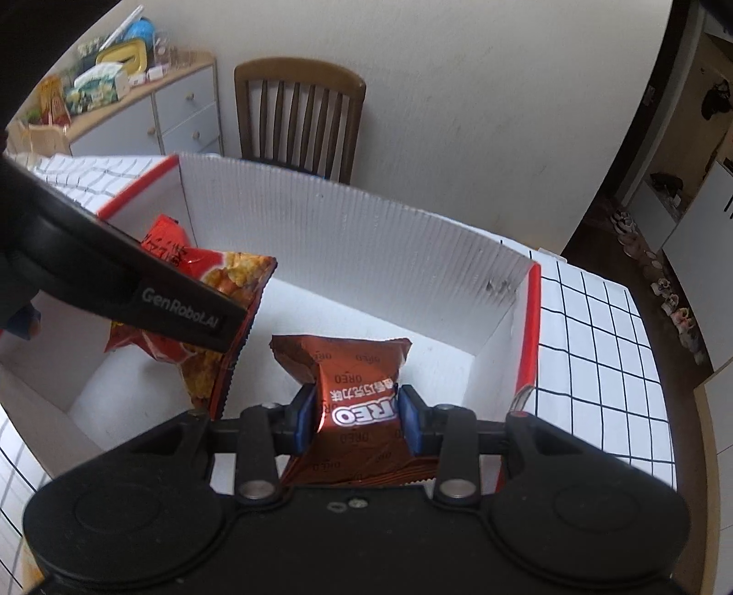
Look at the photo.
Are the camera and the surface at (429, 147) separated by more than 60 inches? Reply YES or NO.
NO
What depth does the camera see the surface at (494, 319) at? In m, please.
Around 0.225 metres.
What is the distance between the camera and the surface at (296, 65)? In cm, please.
About 75.6 centimetres.
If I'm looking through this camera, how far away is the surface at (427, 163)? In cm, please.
The surface at (427, 163) sits about 97.7 centimetres away.
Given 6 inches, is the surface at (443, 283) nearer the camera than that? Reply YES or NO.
NO
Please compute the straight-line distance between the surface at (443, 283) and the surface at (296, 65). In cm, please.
Best guess: 88.7 centimetres.
